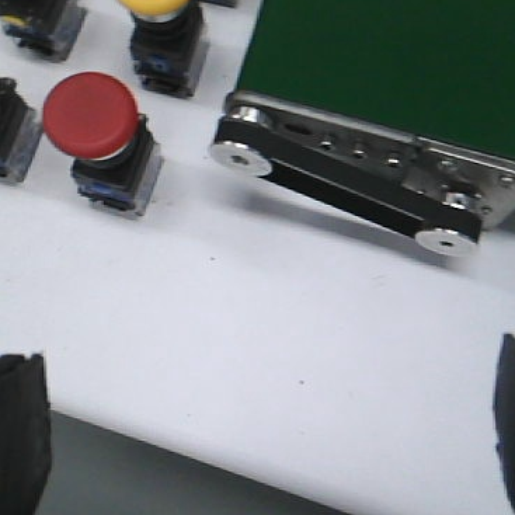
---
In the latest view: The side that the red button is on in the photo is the left.
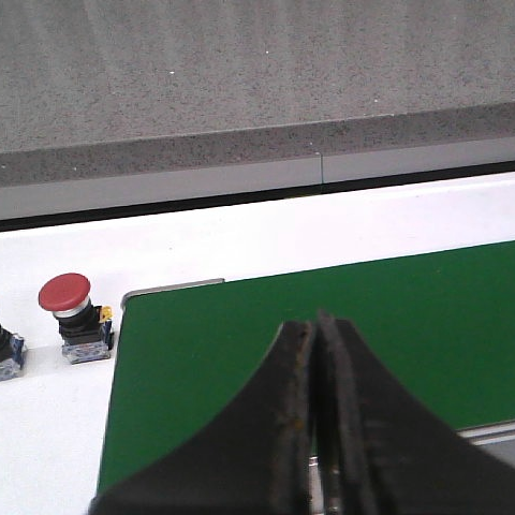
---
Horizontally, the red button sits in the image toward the left.
